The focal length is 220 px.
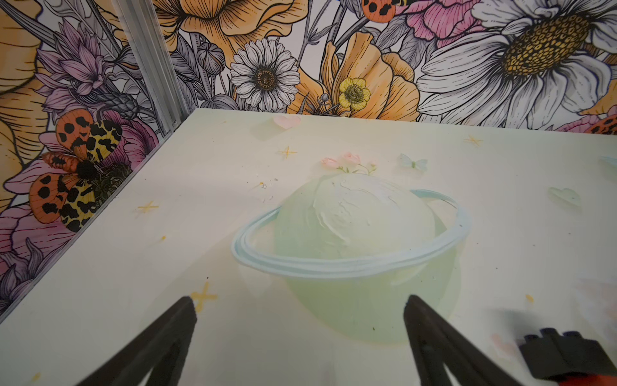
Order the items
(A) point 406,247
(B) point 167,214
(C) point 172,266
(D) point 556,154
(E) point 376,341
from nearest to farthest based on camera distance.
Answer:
(E) point 376,341, (C) point 172,266, (A) point 406,247, (B) point 167,214, (D) point 556,154

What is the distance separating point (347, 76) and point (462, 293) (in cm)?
34.0

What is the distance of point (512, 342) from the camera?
0.568 feet

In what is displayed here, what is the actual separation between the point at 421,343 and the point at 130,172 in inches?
15.90

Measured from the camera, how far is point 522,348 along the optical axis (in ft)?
0.555

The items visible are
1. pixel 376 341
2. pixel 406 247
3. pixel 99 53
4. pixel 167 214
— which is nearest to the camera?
pixel 376 341

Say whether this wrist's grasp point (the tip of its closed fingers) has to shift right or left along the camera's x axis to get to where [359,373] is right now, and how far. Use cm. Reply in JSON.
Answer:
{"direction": "right", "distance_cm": 4.2}

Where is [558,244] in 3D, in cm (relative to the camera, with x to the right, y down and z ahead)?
(28.3, 5.9, 23.8)

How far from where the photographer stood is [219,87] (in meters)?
0.411

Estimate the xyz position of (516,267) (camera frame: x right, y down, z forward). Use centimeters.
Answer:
(21.6, 7.6, 21.7)

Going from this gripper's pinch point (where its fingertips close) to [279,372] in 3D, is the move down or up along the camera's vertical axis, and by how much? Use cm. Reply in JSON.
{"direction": "down", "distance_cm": 7.5}

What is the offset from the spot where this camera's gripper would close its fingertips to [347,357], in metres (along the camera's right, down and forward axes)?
(0.034, 0.070, 0.068)

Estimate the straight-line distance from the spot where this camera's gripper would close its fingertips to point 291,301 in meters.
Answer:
0.104

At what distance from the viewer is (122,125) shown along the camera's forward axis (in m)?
0.316

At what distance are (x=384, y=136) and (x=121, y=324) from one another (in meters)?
0.401

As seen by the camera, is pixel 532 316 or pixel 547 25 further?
pixel 547 25

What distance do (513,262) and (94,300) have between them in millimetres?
396

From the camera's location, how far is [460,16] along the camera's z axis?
321mm

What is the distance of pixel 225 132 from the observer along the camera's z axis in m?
0.375

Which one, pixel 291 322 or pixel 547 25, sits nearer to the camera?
pixel 291 322

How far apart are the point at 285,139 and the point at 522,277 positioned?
0.329m

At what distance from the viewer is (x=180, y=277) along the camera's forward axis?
7.94 inches

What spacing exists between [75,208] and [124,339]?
185 millimetres

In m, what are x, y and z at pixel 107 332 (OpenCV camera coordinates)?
(-0.152, 0.107, 0.169)

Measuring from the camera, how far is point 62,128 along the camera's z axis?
24.3 centimetres

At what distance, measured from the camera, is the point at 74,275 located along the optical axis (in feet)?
0.656

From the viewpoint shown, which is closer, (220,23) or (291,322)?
(291,322)
